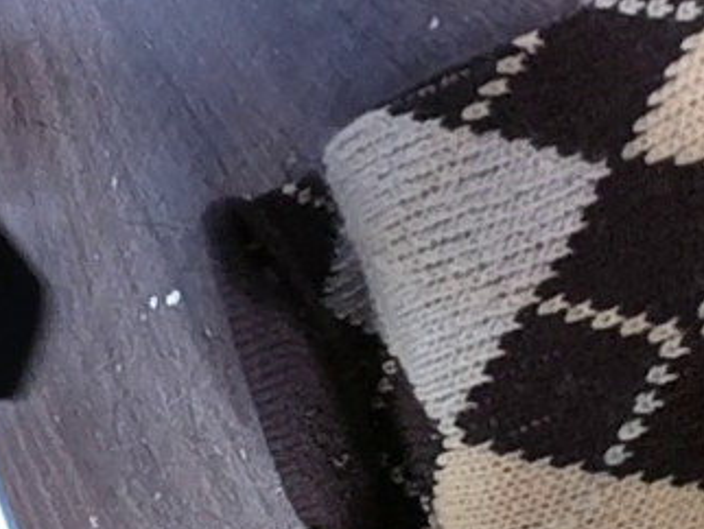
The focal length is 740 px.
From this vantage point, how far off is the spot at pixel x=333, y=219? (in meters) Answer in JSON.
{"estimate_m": 0.102}
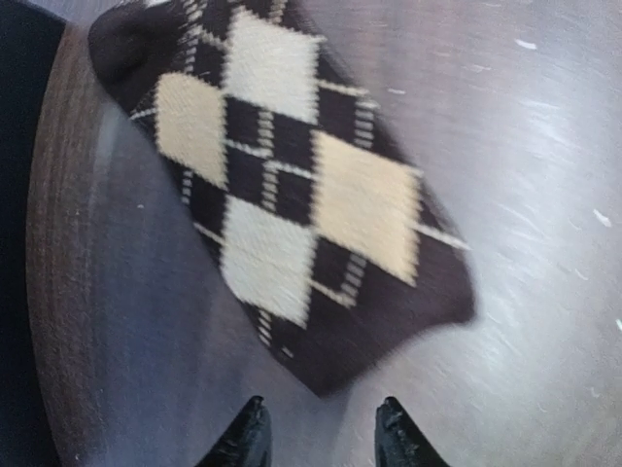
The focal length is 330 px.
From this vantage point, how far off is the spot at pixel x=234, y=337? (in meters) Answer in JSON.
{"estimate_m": 0.124}
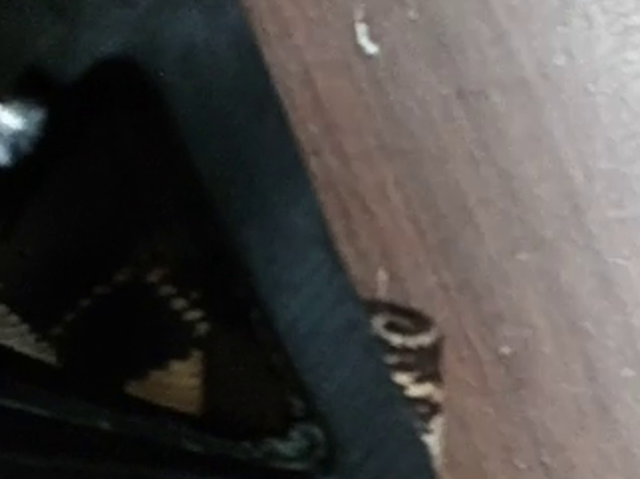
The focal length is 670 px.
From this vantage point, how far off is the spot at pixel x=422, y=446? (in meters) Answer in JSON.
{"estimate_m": 0.075}
